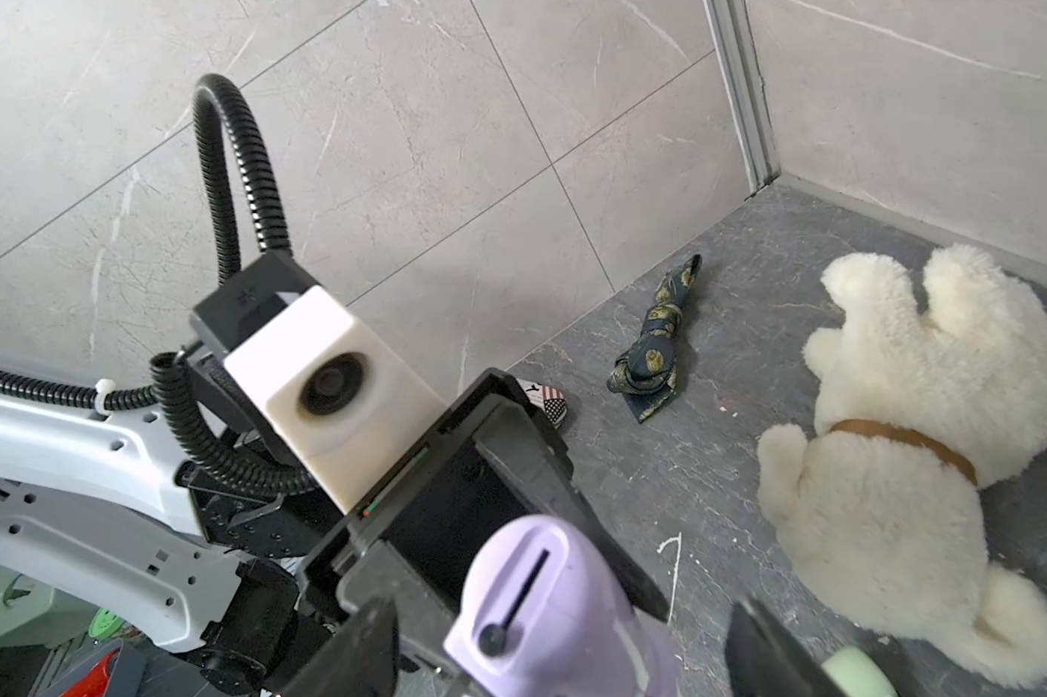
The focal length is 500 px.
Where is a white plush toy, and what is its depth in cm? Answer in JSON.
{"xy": [951, 387], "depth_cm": 31.0}
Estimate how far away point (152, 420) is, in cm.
28.3
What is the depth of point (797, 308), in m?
0.538
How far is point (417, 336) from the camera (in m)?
0.730
